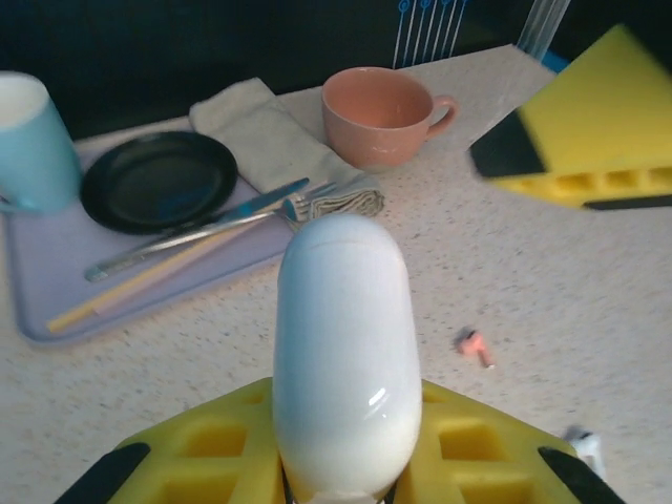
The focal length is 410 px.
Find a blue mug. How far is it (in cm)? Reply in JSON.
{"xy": [32, 137], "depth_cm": 32.7}
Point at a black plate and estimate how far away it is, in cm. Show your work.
Position in the image: (158, 179)
Endpoints: (81, 201), (236, 162)
Size in the image = √((236 - 81)² + (201 - 162)²) = 160 px
Real size ≈ 14.9 cm
Depth = focal length · real size / size in the image = 410 · 14.9 / 160 = 38.2 cm
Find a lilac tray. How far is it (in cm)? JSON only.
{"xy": [43, 284], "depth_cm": 34.3}
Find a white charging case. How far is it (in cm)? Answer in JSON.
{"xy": [341, 347], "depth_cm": 5.6}
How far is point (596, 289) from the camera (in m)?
0.382
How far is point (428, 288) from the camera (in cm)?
37.1
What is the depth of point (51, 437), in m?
0.276
